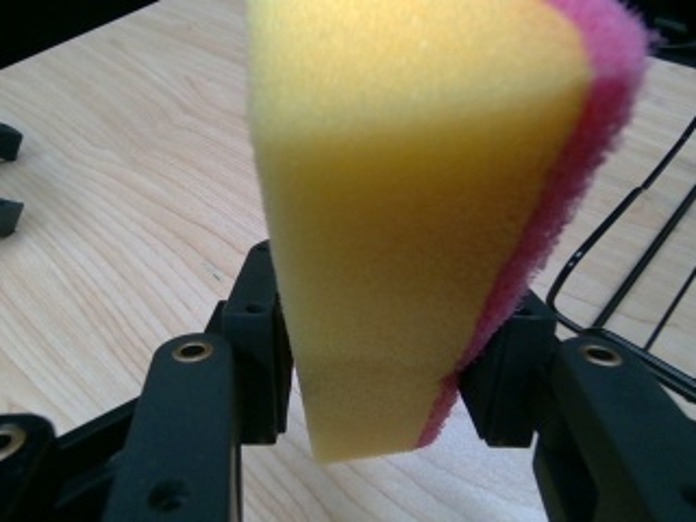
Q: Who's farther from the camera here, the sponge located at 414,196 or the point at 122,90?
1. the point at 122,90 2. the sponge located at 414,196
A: 1.
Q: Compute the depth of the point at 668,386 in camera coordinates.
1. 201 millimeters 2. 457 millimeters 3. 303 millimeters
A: 1.
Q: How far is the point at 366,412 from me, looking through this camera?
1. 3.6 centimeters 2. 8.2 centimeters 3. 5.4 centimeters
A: 2.
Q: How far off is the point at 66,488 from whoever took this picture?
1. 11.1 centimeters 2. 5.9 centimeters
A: 2.
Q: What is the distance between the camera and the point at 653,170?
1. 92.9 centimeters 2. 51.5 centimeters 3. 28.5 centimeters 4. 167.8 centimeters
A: 3.
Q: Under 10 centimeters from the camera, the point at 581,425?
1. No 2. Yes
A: 2.
